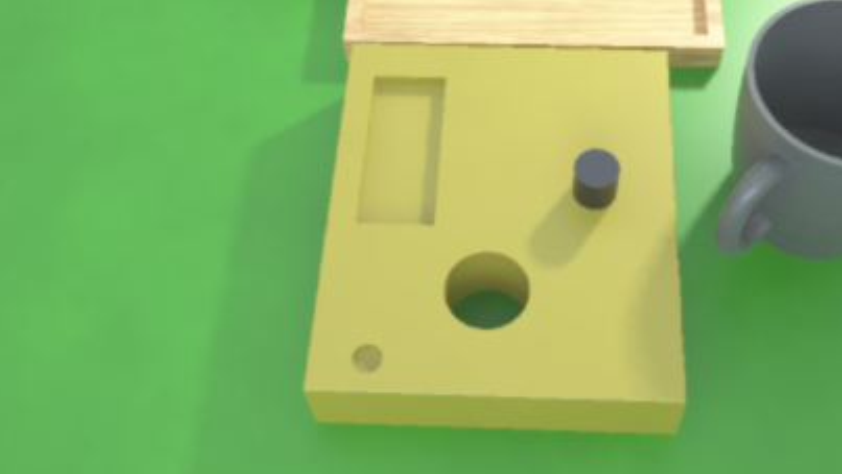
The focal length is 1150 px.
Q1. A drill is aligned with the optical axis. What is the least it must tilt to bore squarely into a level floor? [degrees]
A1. 29

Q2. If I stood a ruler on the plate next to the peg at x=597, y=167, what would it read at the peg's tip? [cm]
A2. 1.8

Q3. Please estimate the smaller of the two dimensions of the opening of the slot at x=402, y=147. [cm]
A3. 3.2

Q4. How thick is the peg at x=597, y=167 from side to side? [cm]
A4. 1.9

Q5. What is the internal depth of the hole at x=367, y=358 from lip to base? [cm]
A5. 0.4

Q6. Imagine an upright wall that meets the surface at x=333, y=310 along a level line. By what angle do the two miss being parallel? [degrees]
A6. 90

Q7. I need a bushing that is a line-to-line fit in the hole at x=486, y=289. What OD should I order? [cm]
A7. 3.4

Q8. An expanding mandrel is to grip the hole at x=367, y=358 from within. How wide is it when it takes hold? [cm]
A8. 1.2

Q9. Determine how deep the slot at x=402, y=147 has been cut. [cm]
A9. 0.6

